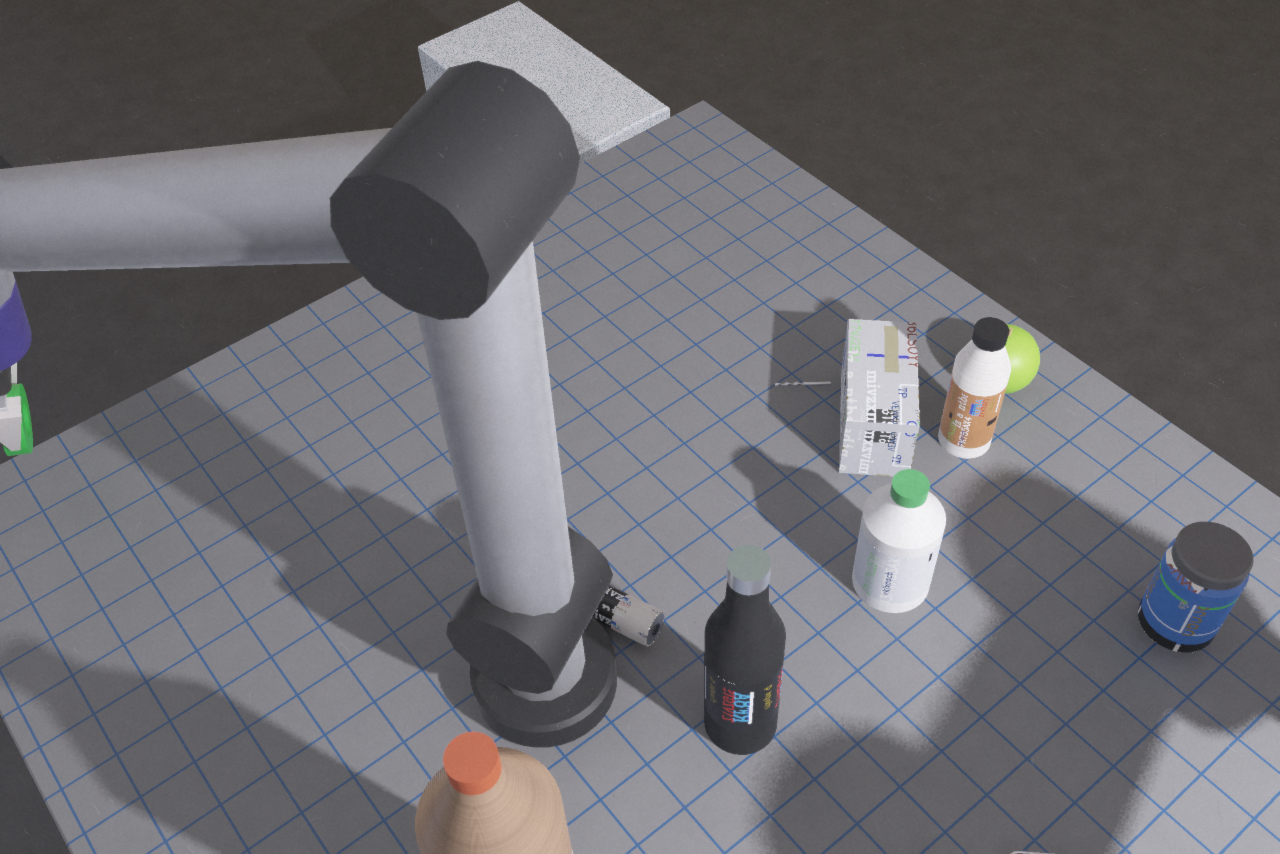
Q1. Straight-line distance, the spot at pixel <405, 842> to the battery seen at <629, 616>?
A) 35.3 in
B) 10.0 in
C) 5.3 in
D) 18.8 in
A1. B)

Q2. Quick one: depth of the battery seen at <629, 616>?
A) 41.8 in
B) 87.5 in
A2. A)

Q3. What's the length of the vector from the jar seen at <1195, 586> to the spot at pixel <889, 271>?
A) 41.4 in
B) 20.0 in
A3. B)

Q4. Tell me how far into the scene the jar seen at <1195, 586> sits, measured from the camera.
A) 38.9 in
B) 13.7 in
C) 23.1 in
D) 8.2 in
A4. A)

